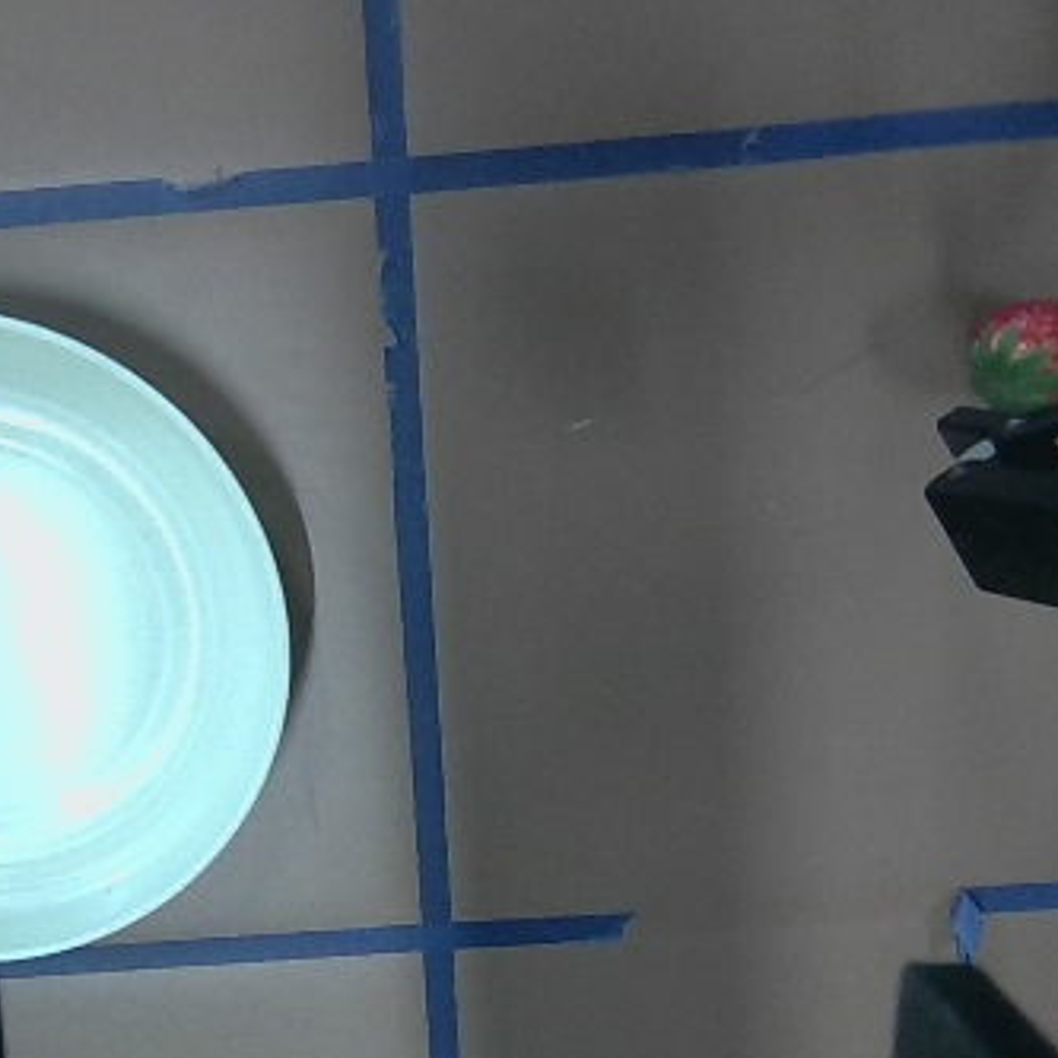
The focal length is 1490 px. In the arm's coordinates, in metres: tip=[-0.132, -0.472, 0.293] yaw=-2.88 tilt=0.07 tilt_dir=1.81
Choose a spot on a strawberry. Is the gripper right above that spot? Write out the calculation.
Strawberry: pixel (1037, 347)
Going straight down, the gripper lands at: (399, 505)
Error right in the image ≈ 0.171 m
Error up in the image ≈ 0.045 m
Image right, in the arm's axes = (cos(yaw), sin(yaw)) = (cos(-2.88), sin(-2.88)) = (-0.966, -0.259)
Image up, in the arm's axes = (-sin(yaw), cos(yaw)) = (0.259, -0.966)
Move = error right · image right + error up · image up = 0.171 · (-0.966, -0.259) + 0.045 · (0.259, -0.966) = (-0.154, -0.088) m
New position = tip + move = (-0.132, -0.472) + (-0.154, -0.088) = (-0.286, -0.560) m
Length of the move = √((-0.154)² + (-0.088)²) = 0.177 m
Lined up (within 0.02 m)? 0.177 ≥ 0.02, so no
